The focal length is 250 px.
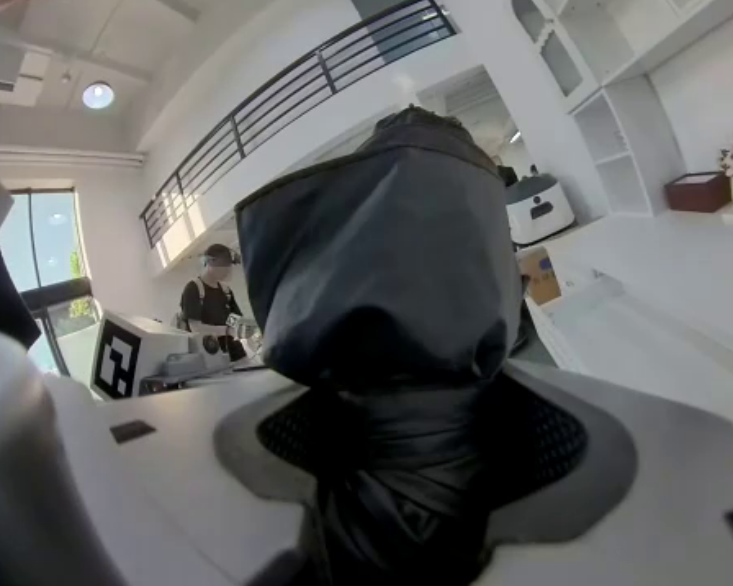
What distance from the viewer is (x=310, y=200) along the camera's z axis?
84 millimetres

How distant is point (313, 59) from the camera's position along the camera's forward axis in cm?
225.9

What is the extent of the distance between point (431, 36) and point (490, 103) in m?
2.043

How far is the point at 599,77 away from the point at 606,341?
868 millimetres

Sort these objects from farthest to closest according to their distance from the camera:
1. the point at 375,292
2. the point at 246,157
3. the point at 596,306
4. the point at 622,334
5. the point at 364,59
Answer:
the point at 246,157
the point at 364,59
the point at 596,306
the point at 622,334
the point at 375,292

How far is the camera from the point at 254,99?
8.679ft

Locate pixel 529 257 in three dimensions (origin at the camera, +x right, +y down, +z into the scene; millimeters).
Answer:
(884, -166, 1150)

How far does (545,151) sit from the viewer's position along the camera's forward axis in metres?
1.426

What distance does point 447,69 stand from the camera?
1.734 m

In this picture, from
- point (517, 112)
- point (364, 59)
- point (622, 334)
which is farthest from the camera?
point (364, 59)

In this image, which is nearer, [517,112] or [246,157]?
[517,112]

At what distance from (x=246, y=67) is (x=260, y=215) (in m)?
4.274

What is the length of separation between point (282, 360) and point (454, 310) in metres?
0.065

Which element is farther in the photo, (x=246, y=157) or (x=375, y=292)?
(x=246, y=157)

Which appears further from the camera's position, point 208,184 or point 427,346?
point 208,184

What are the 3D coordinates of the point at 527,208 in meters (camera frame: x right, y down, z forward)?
(1.045, -0.526, 1.315)

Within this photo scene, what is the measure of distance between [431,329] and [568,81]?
1223 mm

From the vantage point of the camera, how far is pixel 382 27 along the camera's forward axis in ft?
6.086

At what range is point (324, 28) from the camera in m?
2.083

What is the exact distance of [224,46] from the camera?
2.506 metres

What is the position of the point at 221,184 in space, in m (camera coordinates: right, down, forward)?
(-1.993, -1.339, 2.970)

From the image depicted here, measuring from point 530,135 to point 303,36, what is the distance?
3.133 meters

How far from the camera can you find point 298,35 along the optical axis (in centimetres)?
219.6
